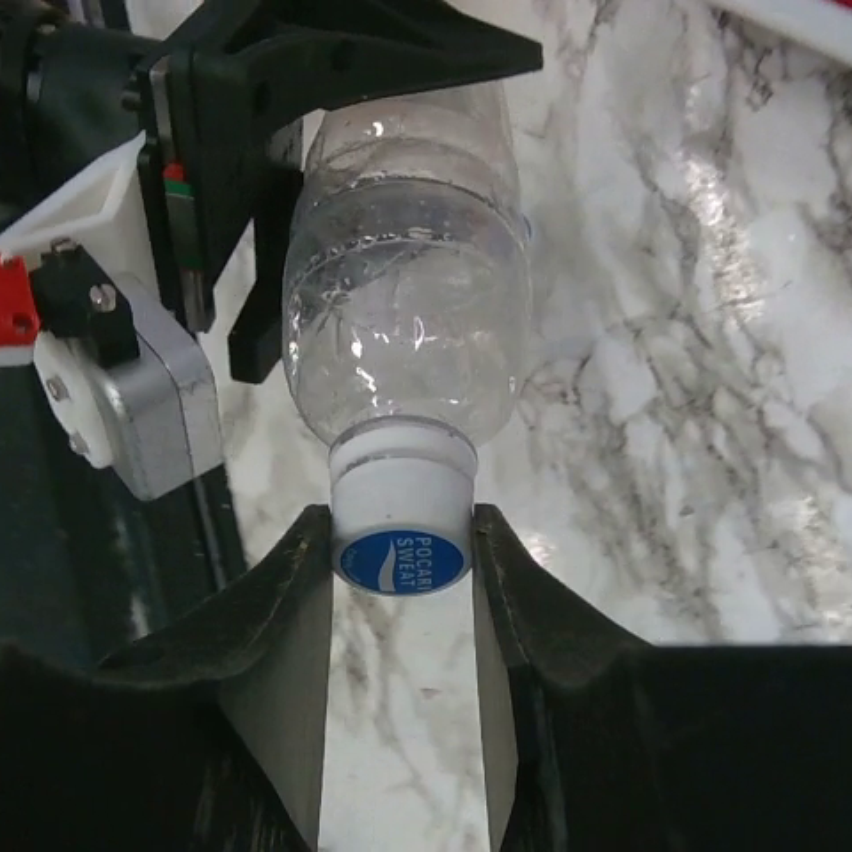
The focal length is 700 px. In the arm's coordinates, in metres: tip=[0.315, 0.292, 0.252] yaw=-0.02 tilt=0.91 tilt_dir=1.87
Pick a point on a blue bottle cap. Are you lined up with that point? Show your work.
Blue bottle cap: pixel (405, 561)
Going straight down, the gripper lands at: (407, 521)
Gap right in the picture ≈ 0.016 m
Gap up in the picture ≈ 0.000 m
Picture right, in the arm's axes = (cos(yaw), sin(yaw)) = (cos(-0.02), sin(-0.02)) = (1.000, -0.020)
Picture up, in the arm's axes = (-sin(yaw), cos(yaw)) = (0.020, 1.000)
Move = gap right × picture right + gap up × picture up = 0.016 × (1.000, -0.020) + 0.000 × (0.020, 1.000) = (0.016, 0.000) m
Target = tip + move = (0.315, 0.292) + (0.016, 0.000) = (0.331, 0.292) m
Length of the move = √(0.016² + 0.000²) = 0.016 m
Lined up (within 0.02 m)? 0.016 < 0.02, so yes
